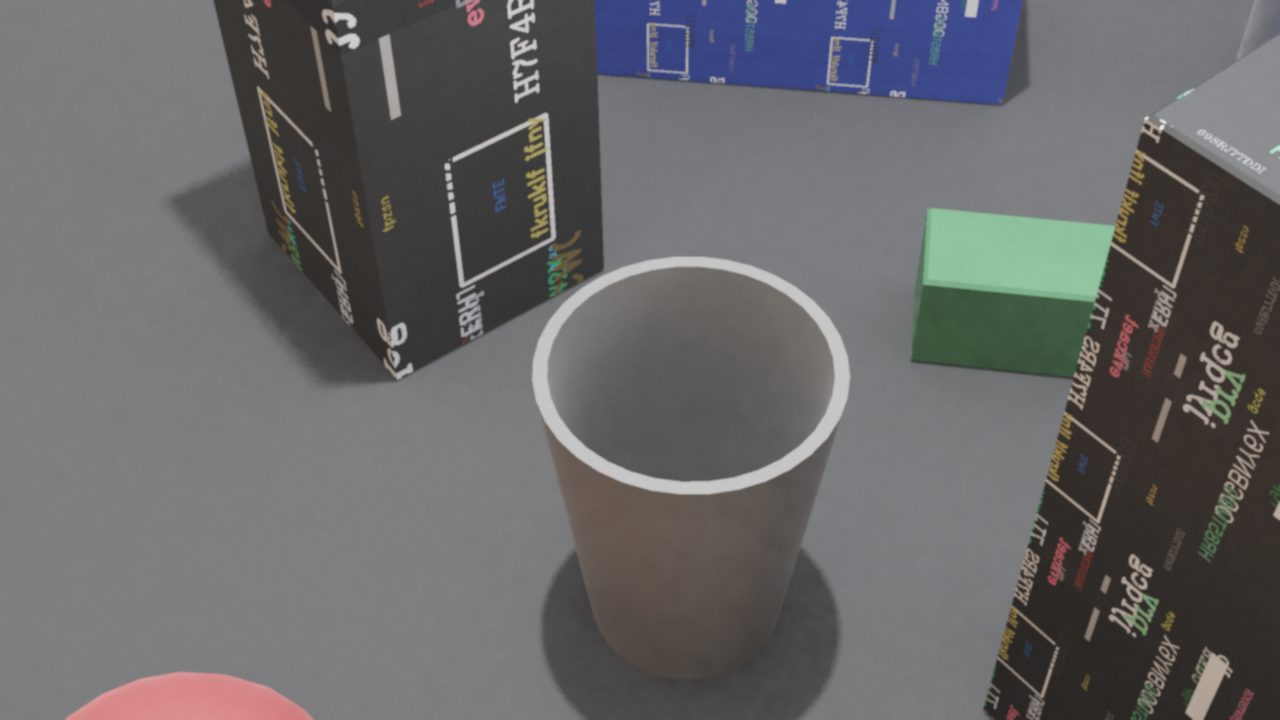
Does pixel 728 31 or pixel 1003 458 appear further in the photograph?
pixel 728 31

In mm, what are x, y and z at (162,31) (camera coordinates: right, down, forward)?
(-158, -109, 567)

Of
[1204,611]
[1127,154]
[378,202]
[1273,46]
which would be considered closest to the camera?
[1273,46]

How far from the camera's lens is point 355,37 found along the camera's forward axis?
380 millimetres

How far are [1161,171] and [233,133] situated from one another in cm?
34.1

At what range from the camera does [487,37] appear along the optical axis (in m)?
0.405

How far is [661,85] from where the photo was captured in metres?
0.546

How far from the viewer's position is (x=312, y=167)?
0.436 metres

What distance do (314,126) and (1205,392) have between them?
23.0 cm

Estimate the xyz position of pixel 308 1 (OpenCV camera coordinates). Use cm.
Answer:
(-7.4, -8.0, 38.2)

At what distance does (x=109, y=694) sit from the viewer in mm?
335

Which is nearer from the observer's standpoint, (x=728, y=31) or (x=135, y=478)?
(x=135, y=478)

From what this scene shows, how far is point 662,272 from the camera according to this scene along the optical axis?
373 mm

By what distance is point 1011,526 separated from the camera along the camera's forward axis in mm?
429

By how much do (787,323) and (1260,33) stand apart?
23.8 cm

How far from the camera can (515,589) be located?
16.44 inches

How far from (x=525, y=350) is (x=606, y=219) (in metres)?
0.056

